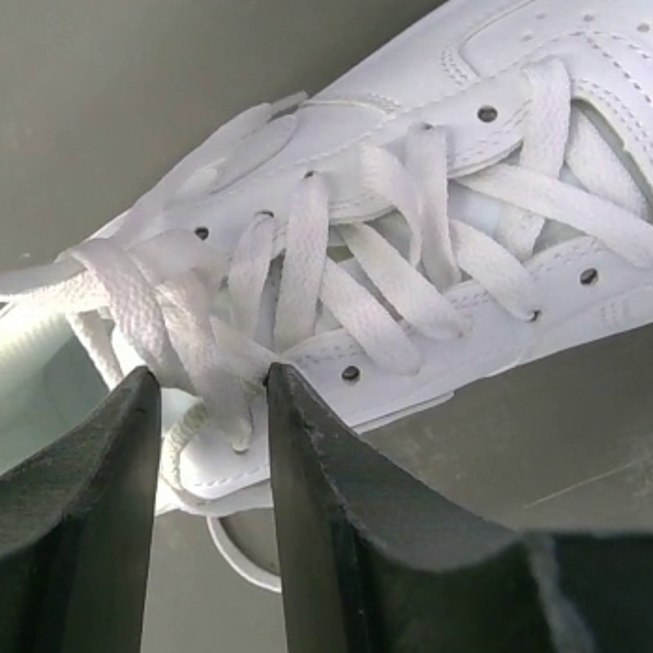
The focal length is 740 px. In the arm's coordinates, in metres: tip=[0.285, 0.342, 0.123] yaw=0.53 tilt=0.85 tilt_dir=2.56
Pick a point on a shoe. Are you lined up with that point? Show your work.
Shoe: pixel (584, 154)
Where the gripper would land if lowered straight down: (214, 381)
Gap right in the image ≈ 0.065 m
Gap up in the image ≈ 0.046 m
Image right, in the arm's axes = (cos(yaw), sin(yaw)) = (cos(0.53), sin(0.53)) = (0.863, 0.506)
Image up, in the arm's axes = (-sin(yaw), cos(yaw)) = (-0.506, 0.863)
Move = gap right × image right + gap up × image up = 0.065 × (0.863, 0.506) + 0.046 × (-0.506, 0.863) = (0.033, 0.073) m
Target = tip + move = (0.285, 0.342) + (0.033, 0.073) = (0.318, 0.415) m
Length of the move = √(0.033² + 0.073²) = 0.080 m
Lined up (within 0.02 m)? 0.080 ≥ 0.02, so no
